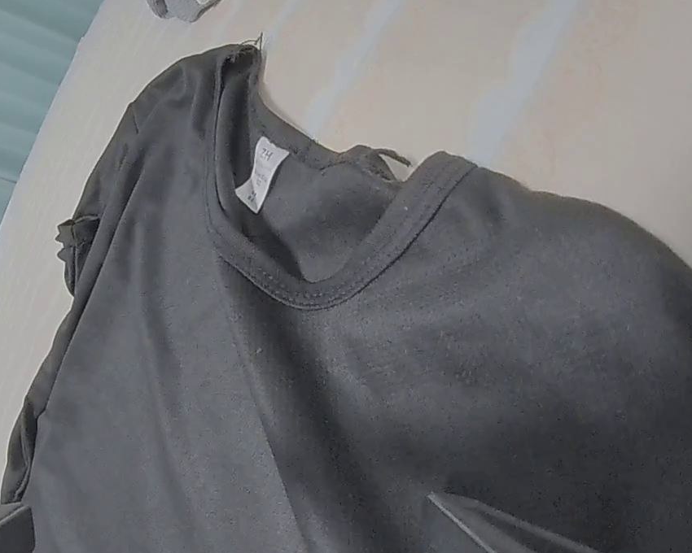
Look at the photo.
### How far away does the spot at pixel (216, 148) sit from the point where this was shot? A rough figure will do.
The picture puts the spot at pixel (216, 148) at a depth of 201 mm.

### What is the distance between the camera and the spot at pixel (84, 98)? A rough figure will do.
The depth at the spot at pixel (84, 98) is 558 mm.

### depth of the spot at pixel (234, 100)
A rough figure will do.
The depth of the spot at pixel (234, 100) is 209 mm.

